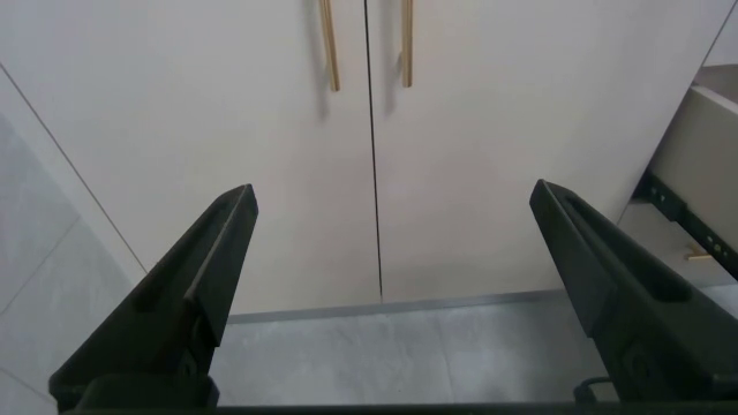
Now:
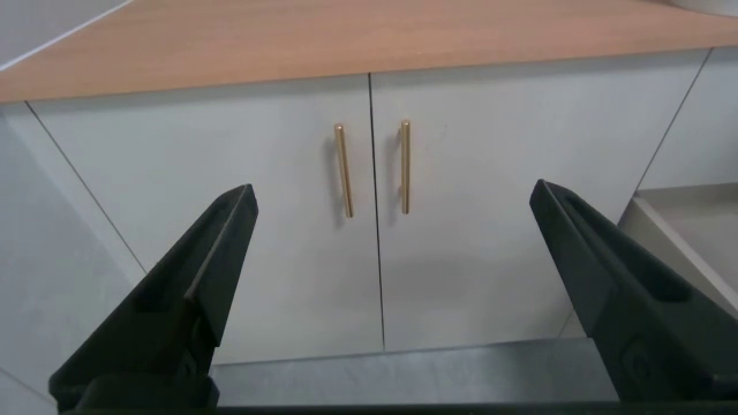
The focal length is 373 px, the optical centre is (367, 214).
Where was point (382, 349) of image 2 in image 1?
[379, 301]
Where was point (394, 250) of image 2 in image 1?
[393, 155]
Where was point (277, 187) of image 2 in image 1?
[242, 49]
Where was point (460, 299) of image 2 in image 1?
[472, 230]
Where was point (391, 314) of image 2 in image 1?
[390, 250]
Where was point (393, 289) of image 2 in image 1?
[392, 215]
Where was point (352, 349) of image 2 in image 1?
[344, 300]
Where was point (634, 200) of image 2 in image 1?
[689, 89]
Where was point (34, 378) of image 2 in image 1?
out of view
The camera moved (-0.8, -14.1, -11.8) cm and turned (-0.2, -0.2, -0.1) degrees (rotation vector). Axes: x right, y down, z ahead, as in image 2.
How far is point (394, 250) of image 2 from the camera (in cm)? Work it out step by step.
Match in image 1: (393, 155)
Lens distortion: small
With the camera's turn undone = (393, 155) rotated by (0.2, 0.2, 0.1) degrees = (394, 154)
Shift in y = 154 - 250 = -96 px
Pixels from centre = 154 - 214 = -60 px
Depth = (focal length * move down - pixels from centre * move ahead) / shift = (373 * (-14.1) - (-60) * (-11.8)) / (-96) = (-5259.3 - 708) / (-96) = -5967.3 / (-96) = 62.2 cm
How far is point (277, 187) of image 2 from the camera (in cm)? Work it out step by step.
Match in image 1: (242, 49)
Lens distortion: small
With the camera's turn undone = (242, 49) rotated by (0.2, 0.2, 0.1) degrees = (244, 47)
Shift in y = 47 - 187 = -140 px
Pixels from centre = 47 - 214 = -167 px
Depth = (focal length * move down - pixels from centre * move ahead) / shift = (373 * (-14.1) - (-167) * (-11.8)) / (-140) = (-5259.3 - 1970.6) / (-140) = -7229.9 / (-140) = 51.6 cm
